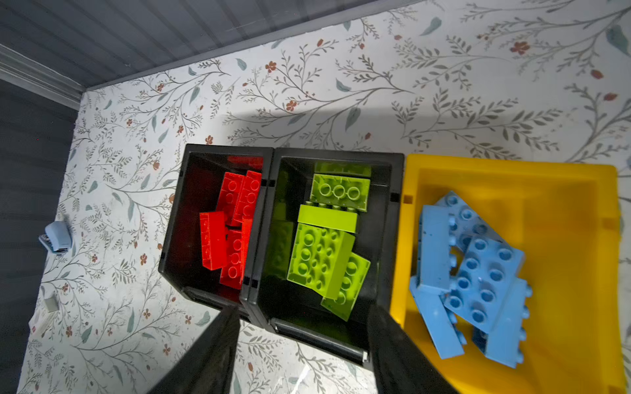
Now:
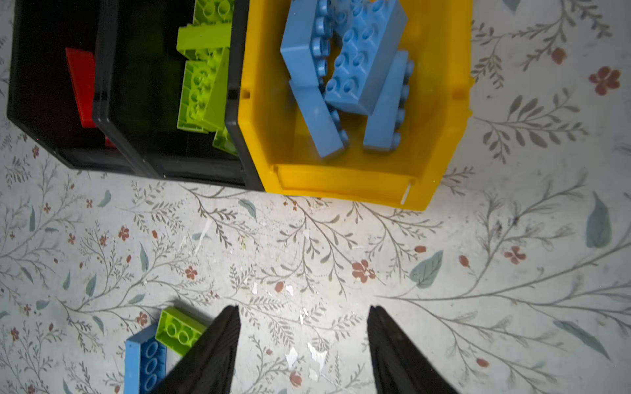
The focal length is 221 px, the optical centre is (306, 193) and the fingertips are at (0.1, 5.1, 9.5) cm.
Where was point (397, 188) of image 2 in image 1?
out of view
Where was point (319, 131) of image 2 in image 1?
[439, 333]
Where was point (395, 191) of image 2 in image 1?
out of view
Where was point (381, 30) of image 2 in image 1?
[509, 274]
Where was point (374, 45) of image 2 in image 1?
[503, 286]
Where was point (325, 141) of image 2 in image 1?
[445, 345]
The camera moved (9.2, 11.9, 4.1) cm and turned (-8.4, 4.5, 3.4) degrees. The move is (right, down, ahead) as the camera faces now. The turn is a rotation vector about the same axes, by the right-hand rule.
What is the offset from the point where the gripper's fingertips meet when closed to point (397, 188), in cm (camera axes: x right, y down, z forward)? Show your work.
In image 1: out of view, so can't triangulate
Depth ≈ 14.7 cm
Right of the camera = (x − centre x) × depth ÷ focal length = (397 − 306) × 14.7 ÷ 221 = 6.1 cm
Down from the camera = (y − centre y) × depth ÷ focal length = (188 − 193) × 14.7 ÷ 221 = -0.3 cm
From the fingertips = (right, down, depth) − fingertips = (6.1, -0.3, 14.7) − (0.1, 5.1, 9.5) = (6.0, -5.4, 5.2) cm
Would closing now pinch that exact spot? no
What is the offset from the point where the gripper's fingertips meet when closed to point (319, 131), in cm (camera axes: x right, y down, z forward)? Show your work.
In image 1: (439, 333)
Lens distortion: small, but non-square pixels can throw off triangulation
Depth ≈ 16.7 cm
Right of the camera ≈ 1.0 cm
Down from the camera ≈ -4.4 cm
From the fingertips = (right, down, depth) − fingertips = (1.0, -4.4, 16.7) − (0.1, 5.1, 9.5) = (0.9, -9.5, 7.2) cm
Would closing now pinch that exact spot? no
